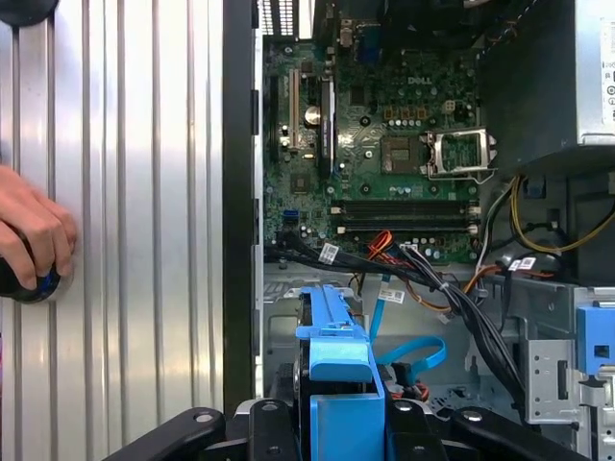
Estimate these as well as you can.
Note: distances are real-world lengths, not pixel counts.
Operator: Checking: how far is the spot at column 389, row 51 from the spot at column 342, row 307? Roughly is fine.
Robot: About 35 cm.
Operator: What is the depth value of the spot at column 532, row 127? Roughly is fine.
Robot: The camera is 33 cm from the spot at column 532, row 127.
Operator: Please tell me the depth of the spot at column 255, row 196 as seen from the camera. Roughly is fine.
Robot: Roughly 26 cm.
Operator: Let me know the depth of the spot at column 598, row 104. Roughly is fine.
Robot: Roughly 28 cm.
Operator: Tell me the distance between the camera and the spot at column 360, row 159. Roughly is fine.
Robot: The camera is 42 cm from the spot at column 360, row 159.
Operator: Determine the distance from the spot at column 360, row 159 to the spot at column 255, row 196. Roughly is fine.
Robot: roughly 19 cm
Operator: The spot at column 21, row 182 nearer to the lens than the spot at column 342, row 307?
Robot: no
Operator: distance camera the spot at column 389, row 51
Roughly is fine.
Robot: That's 42 cm.
